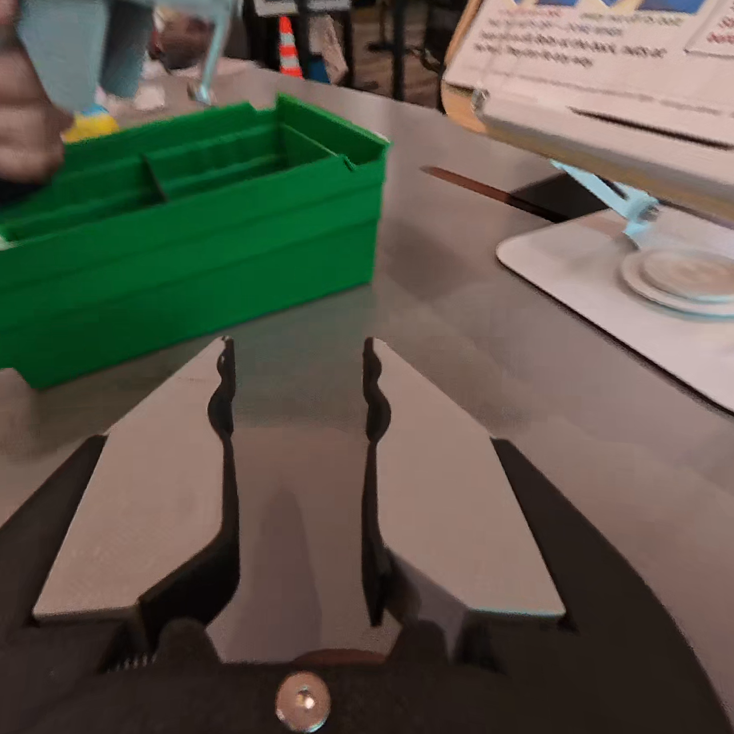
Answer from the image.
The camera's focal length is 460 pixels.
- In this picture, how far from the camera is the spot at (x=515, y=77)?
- Approx. 290 millimetres
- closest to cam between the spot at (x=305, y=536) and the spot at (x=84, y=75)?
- The spot at (x=84, y=75)
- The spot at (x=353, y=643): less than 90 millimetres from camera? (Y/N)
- N
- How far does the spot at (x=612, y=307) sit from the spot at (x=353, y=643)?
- Approx. 271 millimetres
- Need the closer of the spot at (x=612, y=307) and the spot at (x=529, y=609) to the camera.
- The spot at (x=529, y=609)
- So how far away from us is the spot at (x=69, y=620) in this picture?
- Approx. 55 millimetres
